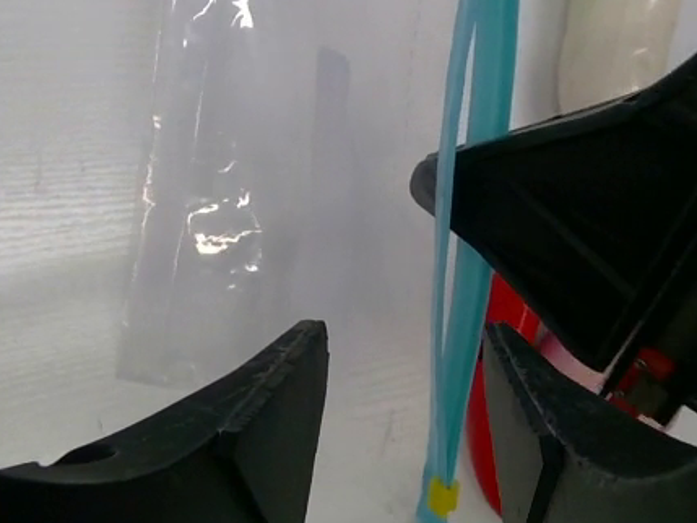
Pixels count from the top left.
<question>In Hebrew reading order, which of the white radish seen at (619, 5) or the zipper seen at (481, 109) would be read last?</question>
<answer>The zipper</answer>
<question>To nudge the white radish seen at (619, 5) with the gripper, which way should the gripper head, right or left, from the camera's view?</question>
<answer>Right</answer>
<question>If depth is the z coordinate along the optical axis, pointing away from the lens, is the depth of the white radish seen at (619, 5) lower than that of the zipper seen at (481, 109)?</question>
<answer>No</answer>
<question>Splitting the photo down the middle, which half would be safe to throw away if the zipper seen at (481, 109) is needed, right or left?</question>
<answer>Left</answer>
